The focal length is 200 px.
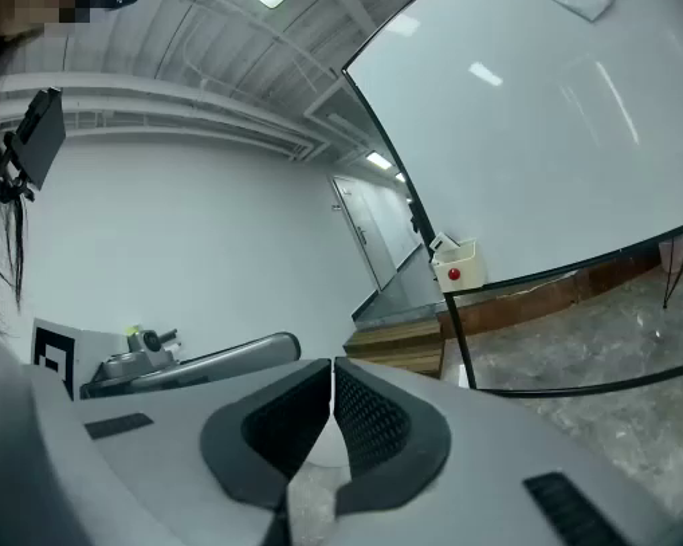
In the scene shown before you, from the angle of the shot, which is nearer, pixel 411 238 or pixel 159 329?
pixel 159 329

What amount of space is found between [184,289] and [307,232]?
4.629ft

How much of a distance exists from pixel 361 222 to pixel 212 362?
3.390 metres

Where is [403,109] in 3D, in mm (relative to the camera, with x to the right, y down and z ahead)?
(195, -495, 495)

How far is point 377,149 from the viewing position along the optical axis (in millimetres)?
3345

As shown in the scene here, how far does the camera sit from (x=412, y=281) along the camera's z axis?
3.283m

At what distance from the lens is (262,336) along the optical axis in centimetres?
145.3

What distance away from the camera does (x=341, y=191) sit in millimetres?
3136

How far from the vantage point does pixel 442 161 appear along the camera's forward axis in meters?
0.493

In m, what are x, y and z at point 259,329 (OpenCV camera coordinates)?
(-0.617, 0.435, 1.453)

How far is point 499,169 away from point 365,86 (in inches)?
20.07

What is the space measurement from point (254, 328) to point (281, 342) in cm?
148.4

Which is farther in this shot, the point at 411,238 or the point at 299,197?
the point at 411,238

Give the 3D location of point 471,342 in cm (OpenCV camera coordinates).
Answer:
(108.5, 59.4, 150.9)

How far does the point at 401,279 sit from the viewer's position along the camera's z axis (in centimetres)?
352.3

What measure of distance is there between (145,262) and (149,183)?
60.1 centimetres

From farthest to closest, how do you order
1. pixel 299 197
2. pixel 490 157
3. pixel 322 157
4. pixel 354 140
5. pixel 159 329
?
1. pixel 322 157
2. pixel 354 140
3. pixel 299 197
4. pixel 159 329
5. pixel 490 157

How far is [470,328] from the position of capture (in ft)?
5.226

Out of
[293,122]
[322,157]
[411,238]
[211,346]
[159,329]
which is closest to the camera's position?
[159,329]

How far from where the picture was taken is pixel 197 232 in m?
1.257

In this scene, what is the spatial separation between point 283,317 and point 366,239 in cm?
208.5

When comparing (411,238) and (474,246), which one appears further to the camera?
(411,238)

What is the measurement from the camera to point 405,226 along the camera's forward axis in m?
5.437
